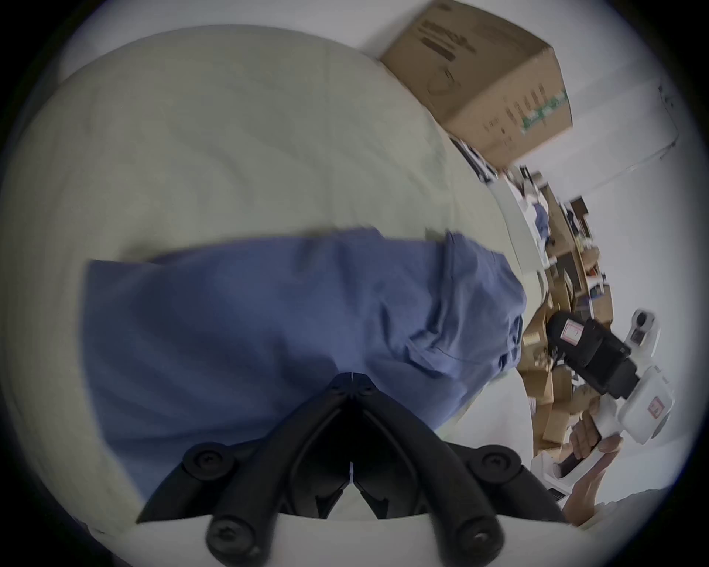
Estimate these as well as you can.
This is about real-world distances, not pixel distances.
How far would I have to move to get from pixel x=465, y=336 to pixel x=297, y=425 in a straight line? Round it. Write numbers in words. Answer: Seven inches.
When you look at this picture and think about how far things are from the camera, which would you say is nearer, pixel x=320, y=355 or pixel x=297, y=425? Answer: Pixel x=297, y=425.
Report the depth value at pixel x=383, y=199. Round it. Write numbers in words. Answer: Eight inches.
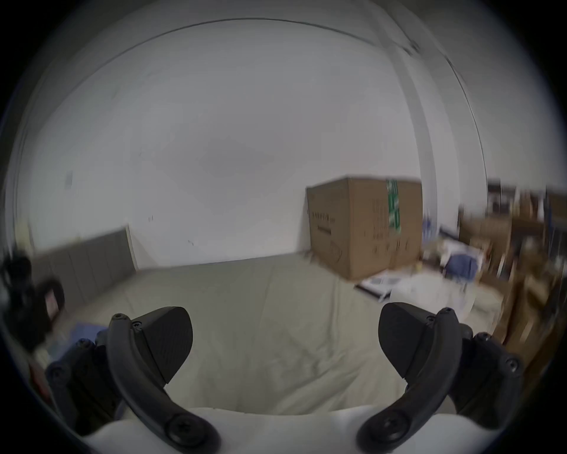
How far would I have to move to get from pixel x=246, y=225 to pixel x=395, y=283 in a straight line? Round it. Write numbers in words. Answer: Forty inches.
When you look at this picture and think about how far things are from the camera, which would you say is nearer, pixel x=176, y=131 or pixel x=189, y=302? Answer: Pixel x=189, y=302.
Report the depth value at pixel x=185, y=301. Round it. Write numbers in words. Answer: Twenty-five inches.
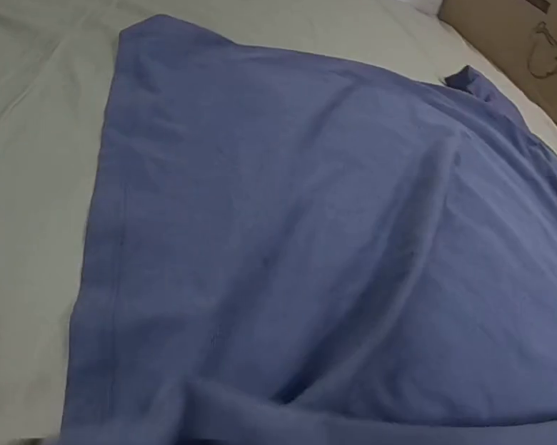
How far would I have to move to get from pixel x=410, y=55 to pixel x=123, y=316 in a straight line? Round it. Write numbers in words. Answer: Twenty-five inches.
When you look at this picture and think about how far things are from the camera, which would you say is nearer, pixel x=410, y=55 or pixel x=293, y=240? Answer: Pixel x=293, y=240.
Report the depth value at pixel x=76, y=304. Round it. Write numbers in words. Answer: Six inches.
